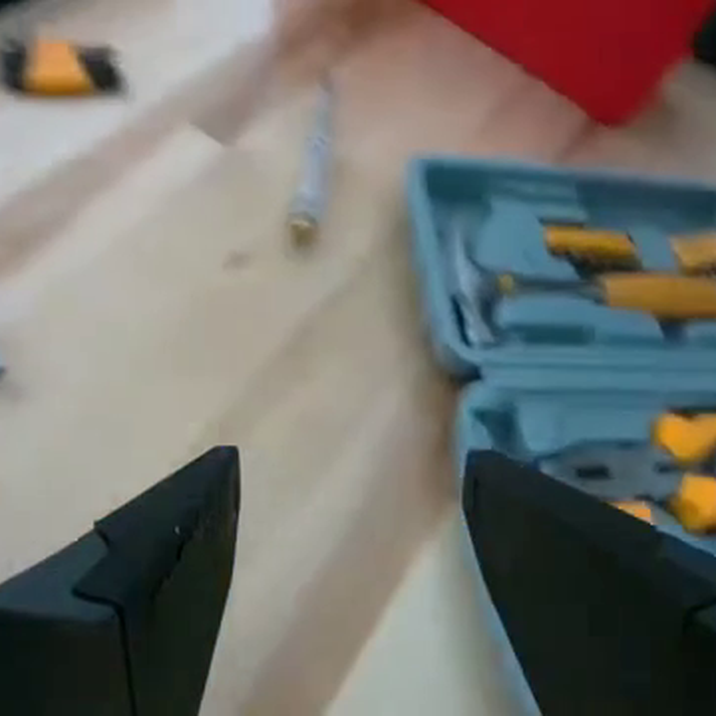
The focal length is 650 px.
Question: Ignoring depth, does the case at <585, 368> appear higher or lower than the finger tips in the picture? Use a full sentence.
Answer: In the picture, the case at <585, 368> appears higher than the finger tips.

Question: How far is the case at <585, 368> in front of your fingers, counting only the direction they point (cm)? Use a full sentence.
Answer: The gripper's remaining advance to be level with the case at <585, 368> is 16.2 cm.

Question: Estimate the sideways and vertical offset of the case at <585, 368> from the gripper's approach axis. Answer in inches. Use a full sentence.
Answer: The sideways and vertical offset from the gripper's axis to the case at <585, 368> is 4.3 in right and 1.6 in down.

